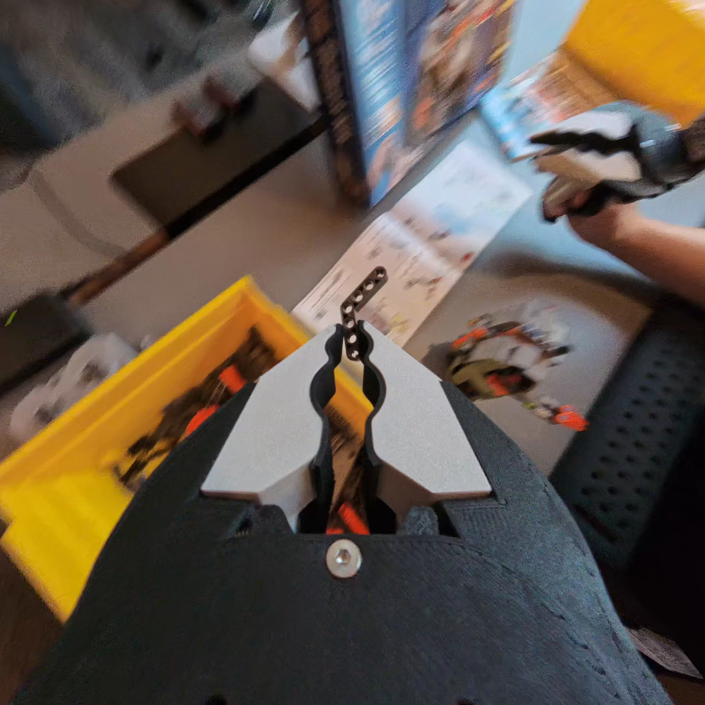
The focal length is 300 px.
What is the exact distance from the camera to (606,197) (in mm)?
285

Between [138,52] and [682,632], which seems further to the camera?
[138,52]

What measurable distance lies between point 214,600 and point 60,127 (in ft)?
5.903

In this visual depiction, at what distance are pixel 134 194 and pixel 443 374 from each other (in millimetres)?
421

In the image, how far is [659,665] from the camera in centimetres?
42.2

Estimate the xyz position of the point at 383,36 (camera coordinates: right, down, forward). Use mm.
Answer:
(27, -273, 256)

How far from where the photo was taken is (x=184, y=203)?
35.5 cm

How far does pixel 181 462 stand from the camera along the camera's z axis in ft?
0.232

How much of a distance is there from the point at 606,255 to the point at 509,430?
0.302 metres

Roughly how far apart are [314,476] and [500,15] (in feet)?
1.843

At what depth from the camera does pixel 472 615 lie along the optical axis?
0.044 metres

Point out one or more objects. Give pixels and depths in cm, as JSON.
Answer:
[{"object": "grey table", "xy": [267, 236], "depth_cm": 36.0}, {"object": "open booklet", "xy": [438, 236], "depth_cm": 38.2}]

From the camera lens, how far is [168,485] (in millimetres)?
66

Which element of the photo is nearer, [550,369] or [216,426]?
[216,426]

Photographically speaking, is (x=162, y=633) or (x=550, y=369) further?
(x=550, y=369)

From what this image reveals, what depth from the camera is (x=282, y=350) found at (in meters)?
0.285

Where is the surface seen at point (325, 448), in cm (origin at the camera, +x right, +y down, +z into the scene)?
(-0.7, 2.4, 7.5)

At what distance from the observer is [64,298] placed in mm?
301
